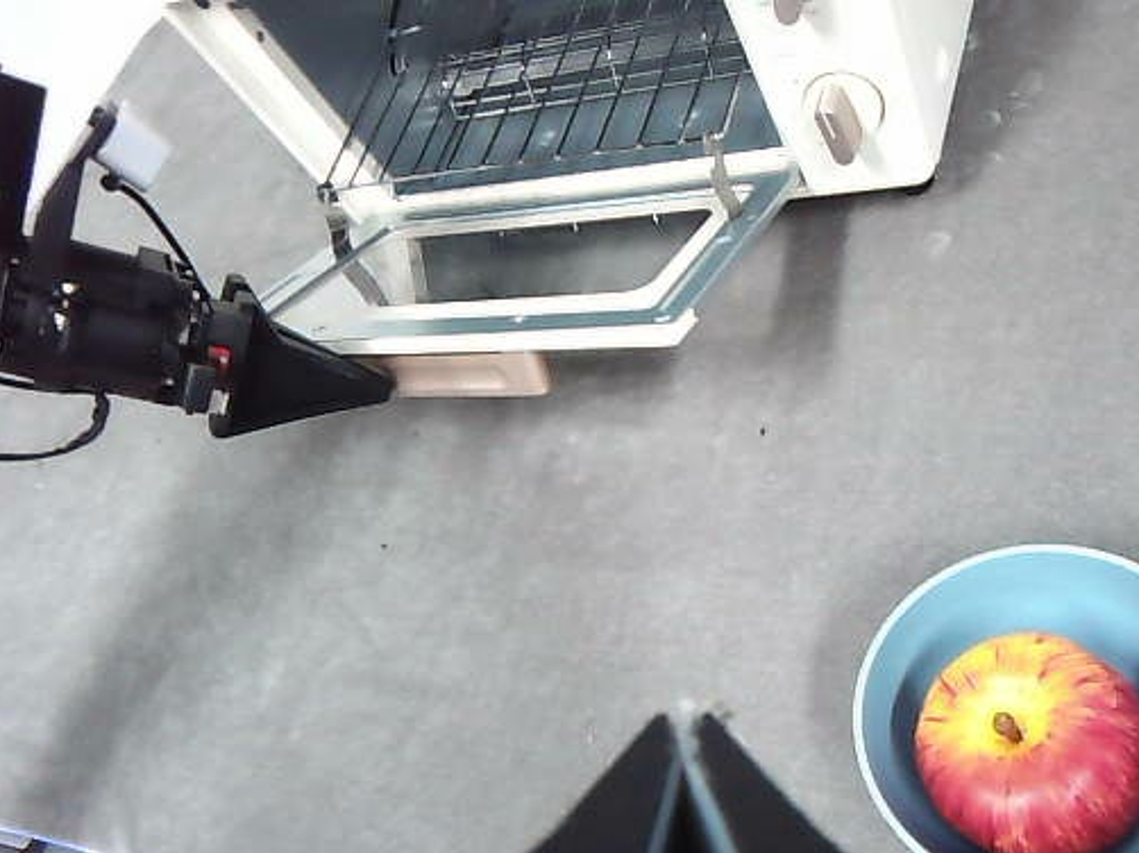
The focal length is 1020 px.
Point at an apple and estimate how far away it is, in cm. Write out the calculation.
Position in the image: (1035, 736)
Opposite edges: (976, 843), (1095, 658)
Size in pixels = sqrt((1095 - 976)**2 + (843 - 658)**2) = 220 px
Physical size ~ 6.9 cm
Distance from the camera = focal length * physical size / size in pixels = 1020 * 6.9 / 220 = 32.0 cm
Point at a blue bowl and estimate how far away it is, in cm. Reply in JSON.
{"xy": [1085, 595], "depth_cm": 36.2}
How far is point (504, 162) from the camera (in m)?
0.560
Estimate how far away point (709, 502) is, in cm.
48.5
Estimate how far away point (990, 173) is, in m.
0.513
